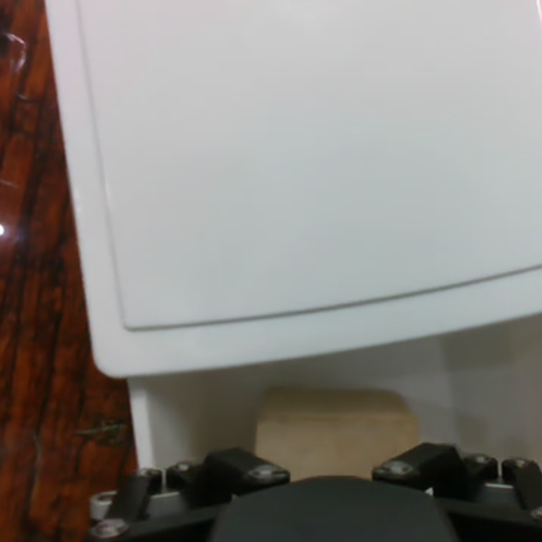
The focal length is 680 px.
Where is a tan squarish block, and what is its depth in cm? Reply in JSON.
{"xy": [333, 431], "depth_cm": 24.1}
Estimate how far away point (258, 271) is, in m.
0.21
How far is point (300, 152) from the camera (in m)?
0.21
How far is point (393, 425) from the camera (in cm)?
24.3
